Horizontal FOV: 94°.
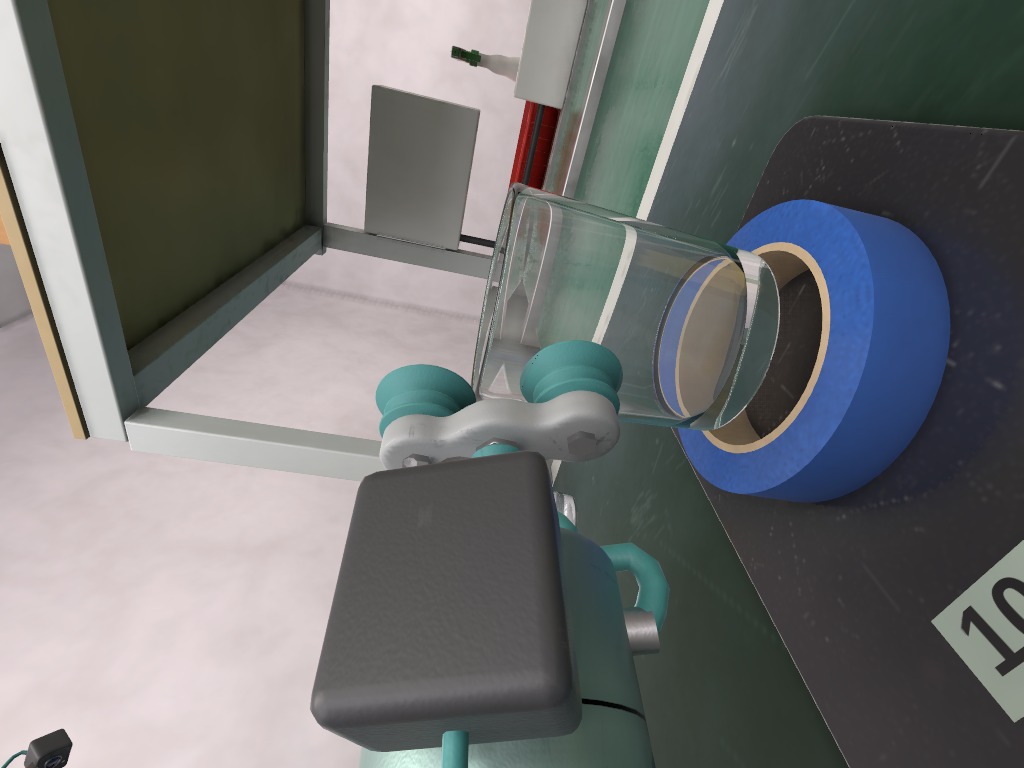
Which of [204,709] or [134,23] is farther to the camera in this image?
[204,709]

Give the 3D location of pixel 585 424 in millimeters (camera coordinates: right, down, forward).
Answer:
(20, 11, 130)

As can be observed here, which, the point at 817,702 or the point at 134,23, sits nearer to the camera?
the point at 817,702

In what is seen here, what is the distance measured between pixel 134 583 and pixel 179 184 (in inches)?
61.72

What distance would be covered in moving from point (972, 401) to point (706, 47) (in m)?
0.364

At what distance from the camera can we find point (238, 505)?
193.6 centimetres

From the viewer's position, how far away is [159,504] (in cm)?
186.2

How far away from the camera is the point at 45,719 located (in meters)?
1.250

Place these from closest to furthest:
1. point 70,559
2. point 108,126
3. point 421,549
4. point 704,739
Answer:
point 421,549 < point 704,739 < point 108,126 < point 70,559

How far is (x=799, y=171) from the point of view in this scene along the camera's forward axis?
21.1cm

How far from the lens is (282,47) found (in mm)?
865

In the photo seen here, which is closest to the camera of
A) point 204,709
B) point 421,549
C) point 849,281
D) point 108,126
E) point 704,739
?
point 421,549

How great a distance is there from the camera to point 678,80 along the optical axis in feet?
1.401

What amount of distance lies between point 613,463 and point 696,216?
21.0cm

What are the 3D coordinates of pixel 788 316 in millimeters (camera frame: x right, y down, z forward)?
(118, -29, 202)

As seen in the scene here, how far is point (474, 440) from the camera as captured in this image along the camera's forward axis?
13.3 centimetres

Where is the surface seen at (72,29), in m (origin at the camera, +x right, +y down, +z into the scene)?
(-0.406, -0.328, 0.439)

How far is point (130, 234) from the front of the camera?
0.558 m

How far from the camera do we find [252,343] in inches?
116.35

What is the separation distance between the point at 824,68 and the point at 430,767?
313mm

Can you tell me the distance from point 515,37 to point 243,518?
3110 millimetres

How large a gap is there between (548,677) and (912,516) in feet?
0.458

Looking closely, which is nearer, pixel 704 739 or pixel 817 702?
pixel 817 702
